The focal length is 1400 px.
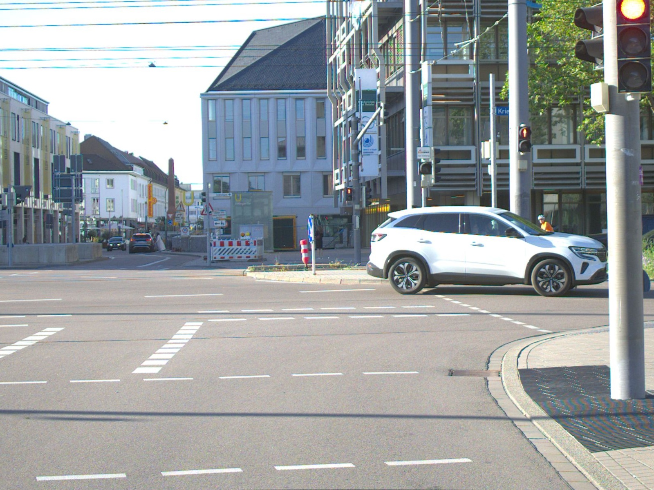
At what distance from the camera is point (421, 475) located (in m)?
8.26

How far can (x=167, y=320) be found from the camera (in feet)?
67.2

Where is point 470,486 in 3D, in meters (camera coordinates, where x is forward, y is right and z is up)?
(8.04, 0.82, -1.38)

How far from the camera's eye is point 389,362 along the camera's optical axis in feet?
48.1

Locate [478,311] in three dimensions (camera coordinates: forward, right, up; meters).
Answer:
(22.25, 2.41, -1.05)

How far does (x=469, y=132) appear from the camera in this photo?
237 ft

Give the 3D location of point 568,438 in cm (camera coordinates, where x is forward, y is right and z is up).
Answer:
(966, 167, -133)

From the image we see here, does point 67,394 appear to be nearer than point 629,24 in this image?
Yes

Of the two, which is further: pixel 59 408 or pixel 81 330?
pixel 81 330

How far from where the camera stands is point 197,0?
33.7m

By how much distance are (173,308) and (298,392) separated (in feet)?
36.8

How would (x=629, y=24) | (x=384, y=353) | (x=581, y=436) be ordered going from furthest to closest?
(x=629, y=24) > (x=384, y=353) > (x=581, y=436)

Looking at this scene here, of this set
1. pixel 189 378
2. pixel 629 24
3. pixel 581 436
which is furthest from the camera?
pixel 629 24

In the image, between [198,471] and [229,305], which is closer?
[198,471]

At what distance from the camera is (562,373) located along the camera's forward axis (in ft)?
44.1

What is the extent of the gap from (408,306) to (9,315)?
21.3ft

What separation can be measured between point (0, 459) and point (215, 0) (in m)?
26.3

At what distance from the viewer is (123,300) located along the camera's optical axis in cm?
2537

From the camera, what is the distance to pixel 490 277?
83.8 ft

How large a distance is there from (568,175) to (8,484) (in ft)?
195

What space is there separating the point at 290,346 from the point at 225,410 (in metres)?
5.39

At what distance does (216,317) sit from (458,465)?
12.9 meters

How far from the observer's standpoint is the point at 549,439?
9.66 metres
